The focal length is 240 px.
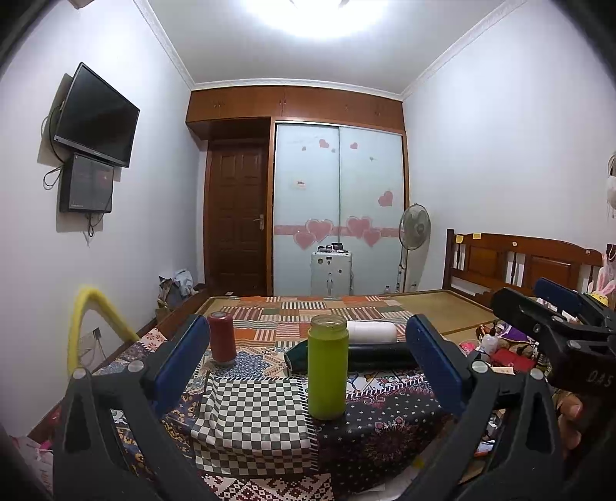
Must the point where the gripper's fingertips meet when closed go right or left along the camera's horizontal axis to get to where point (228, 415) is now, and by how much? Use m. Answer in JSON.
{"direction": "left", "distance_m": 0.137}

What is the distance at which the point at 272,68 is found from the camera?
194.3 cm

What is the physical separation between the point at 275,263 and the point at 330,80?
216.8 cm

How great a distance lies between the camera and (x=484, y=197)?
133.4 centimetres

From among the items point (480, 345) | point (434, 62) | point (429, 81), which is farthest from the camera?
point (429, 81)

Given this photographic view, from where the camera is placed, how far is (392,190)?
249.8 centimetres

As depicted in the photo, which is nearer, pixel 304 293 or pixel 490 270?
pixel 490 270

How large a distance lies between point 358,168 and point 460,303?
1725mm

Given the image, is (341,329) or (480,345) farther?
(480,345)

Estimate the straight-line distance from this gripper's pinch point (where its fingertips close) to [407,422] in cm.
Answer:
34.5

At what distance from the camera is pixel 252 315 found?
1.30 meters

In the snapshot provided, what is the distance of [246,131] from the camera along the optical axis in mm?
2629

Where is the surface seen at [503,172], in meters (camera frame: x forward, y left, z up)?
(1.103, -1.283, 0.497)

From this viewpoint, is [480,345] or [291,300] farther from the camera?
[291,300]

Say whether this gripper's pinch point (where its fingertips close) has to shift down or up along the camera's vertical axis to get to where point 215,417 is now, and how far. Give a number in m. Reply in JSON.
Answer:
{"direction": "down", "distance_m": 0.242}

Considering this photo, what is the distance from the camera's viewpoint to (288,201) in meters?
2.43

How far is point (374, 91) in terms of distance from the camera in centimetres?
231.8

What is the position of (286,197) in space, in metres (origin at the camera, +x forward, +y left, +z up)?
(2.422, 0.232, 0.529)

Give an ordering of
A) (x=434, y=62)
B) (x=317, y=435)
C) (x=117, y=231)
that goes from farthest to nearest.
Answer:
(x=434, y=62) > (x=117, y=231) > (x=317, y=435)

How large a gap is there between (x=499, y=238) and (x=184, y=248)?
3.01 m

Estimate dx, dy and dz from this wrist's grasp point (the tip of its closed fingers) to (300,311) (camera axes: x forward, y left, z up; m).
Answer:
(1.250, 0.048, -0.345)

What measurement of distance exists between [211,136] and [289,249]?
1.84m

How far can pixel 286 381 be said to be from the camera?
43.5 centimetres

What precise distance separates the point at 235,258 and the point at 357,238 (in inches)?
61.98

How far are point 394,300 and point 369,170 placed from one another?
1.51 meters

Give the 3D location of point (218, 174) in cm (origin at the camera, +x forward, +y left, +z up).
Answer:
(289.0, 120.0, 98.0)

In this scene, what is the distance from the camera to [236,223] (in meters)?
2.97
